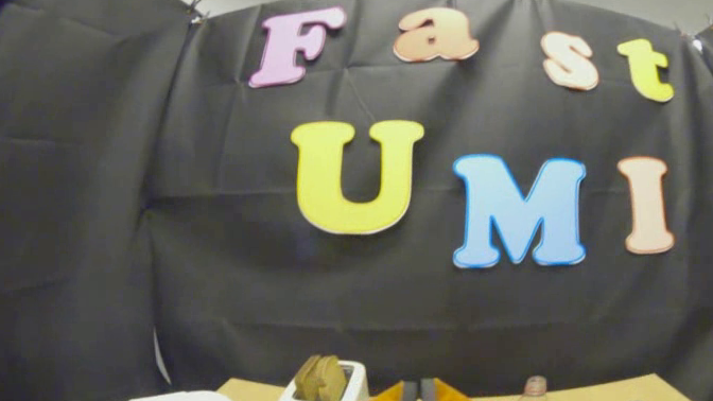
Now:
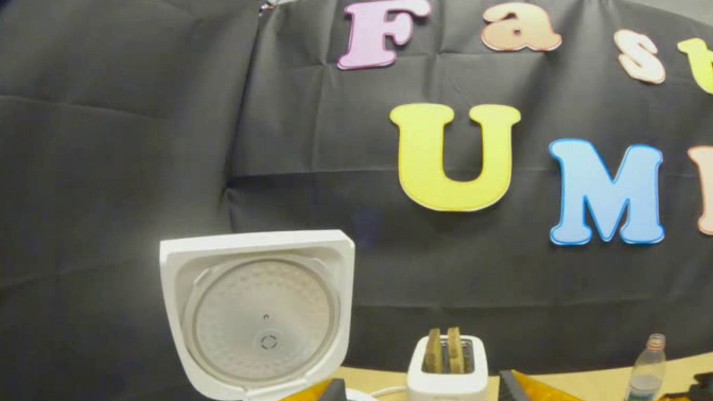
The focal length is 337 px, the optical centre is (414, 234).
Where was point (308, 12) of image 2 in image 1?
[230, 26]
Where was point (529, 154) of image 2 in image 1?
[435, 172]
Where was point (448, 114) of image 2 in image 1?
[348, 132]
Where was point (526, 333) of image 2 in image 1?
[433, 355]
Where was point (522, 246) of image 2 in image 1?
[426, 268]
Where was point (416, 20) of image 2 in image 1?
[330, 32]
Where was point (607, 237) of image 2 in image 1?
[517, 258]
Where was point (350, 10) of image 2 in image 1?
[268, 24]
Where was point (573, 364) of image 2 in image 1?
[484, 386]
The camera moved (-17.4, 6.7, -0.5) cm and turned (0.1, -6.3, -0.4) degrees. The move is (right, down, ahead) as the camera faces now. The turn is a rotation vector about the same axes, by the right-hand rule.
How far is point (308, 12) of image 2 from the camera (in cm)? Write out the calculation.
Same point in image 1: (230, 26)
Lens distortion: too large to triangulate
Depth by eye ≈ 95.5 cm
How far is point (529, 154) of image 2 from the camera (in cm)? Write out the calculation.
Same point in image 1: (435, 172)
Lens distortion: too large to triangulate
Depth by eye ≈ 86.6 cm
